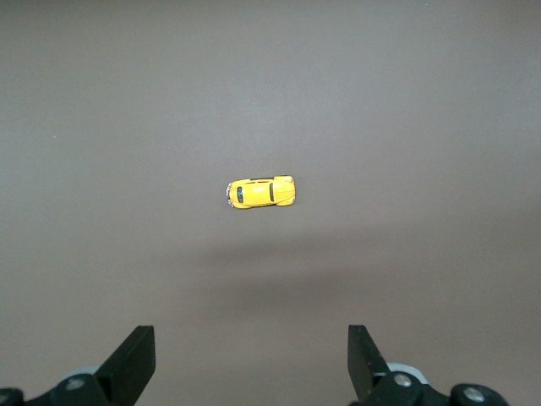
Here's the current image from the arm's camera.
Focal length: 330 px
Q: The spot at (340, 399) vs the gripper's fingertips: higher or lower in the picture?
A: lower
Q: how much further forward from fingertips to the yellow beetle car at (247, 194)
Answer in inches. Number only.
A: 14.0
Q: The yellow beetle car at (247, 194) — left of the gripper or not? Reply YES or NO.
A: YES
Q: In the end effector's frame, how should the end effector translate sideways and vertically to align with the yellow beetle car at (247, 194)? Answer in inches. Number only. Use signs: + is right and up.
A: -1.2, 2.0
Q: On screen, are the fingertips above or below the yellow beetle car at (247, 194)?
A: below
